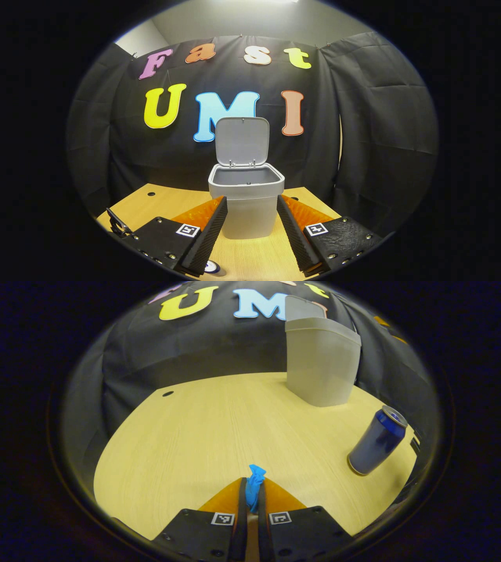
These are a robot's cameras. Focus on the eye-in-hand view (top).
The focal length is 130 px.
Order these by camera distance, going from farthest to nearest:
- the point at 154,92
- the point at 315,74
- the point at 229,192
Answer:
1. the point at 315,74
2. the point at 154,92
3. the point at 229,192

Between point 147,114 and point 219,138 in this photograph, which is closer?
point 219,138

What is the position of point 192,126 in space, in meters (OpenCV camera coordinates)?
(-0.322, -0.110, 0.611)

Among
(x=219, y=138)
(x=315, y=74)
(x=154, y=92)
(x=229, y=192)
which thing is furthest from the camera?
(x=315, y=74)

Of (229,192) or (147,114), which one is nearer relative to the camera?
(229,192)

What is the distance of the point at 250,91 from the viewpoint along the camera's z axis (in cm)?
62.1

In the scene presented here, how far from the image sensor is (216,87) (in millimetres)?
600

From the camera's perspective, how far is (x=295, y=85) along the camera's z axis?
0.65 meters

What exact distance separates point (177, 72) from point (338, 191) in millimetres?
1396

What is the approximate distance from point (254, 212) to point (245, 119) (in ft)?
1.09

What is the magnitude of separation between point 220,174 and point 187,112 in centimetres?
44.0

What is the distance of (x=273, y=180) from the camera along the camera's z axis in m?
0.38

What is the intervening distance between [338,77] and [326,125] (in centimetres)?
39.5

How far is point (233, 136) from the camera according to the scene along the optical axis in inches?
16.76

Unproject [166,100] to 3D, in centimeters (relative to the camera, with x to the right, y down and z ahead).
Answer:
(-50.8, -29.1, 57.4)

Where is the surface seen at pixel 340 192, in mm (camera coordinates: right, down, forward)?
(605, 375, 632)

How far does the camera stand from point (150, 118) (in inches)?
22.21

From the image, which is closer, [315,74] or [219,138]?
[219,138]

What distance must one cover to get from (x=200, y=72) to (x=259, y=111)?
1.490 feet

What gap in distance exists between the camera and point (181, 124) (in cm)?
60.4

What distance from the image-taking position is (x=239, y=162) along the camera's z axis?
454mm

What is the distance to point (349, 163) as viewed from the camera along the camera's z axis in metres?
0.59

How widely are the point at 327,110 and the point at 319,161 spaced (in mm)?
382
